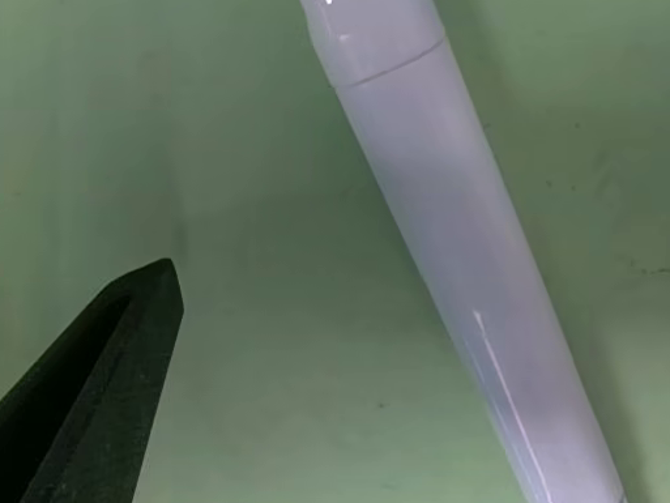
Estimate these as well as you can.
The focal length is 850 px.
Checking: how far is the spot at (400, 327) from my camera right now, in cm? 13.4 cm.
Where along the depth axis is the spot at (481, 209), counting from the camera, in cm? 11.4 cm.
Measure the spot at (461, 242) to the spot at (481, 209), straight line. (Unit: cm) 0.5 cm.
Compute the depth of the spot at (461, 242) in camera coordinates. (Unit: cm) 11.5 cm.
What's the depth to the spot at (487, 133), in cm? 12.0 cm.
Give me the depth of the spot at (332, 472). (Unit: cm) 14.7 cm.
what depth is the spot at (261, 276) at
(Unit: cm) 13.1 cm.
